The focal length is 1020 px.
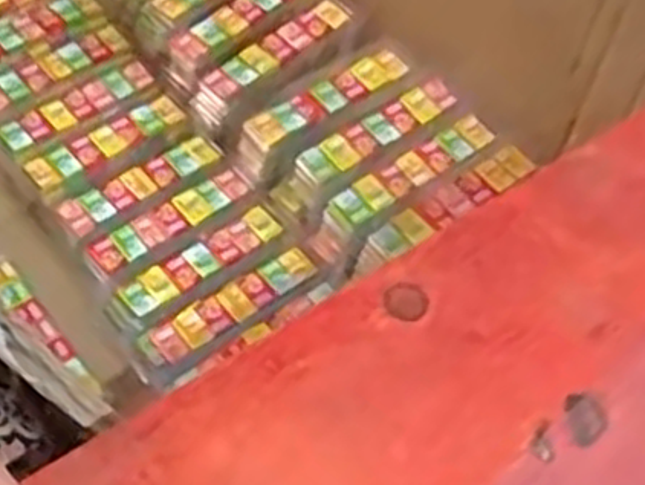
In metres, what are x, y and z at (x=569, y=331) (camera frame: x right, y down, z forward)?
(0.067, 0.025, 0.281)

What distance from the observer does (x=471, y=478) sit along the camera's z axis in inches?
10.10

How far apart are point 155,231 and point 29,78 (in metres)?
0.160

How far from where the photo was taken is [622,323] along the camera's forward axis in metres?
0.283

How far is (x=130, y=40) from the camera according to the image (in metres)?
0.779

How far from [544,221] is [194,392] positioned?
115 mm

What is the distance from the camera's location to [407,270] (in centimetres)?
28.6

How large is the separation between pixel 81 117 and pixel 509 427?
1.743 ft

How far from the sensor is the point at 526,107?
67.8 cm

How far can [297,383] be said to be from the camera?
265 mm

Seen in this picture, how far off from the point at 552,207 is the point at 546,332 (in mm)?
42

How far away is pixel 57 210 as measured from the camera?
2.237 feet

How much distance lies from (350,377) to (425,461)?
30 mm

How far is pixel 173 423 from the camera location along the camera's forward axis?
10.07 inches

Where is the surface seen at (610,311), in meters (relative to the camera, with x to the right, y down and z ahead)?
(0.079, 0.019, 0.285)

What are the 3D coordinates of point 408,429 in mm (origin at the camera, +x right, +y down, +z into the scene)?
(22, 48, 262)

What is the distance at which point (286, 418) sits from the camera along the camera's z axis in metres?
0.261
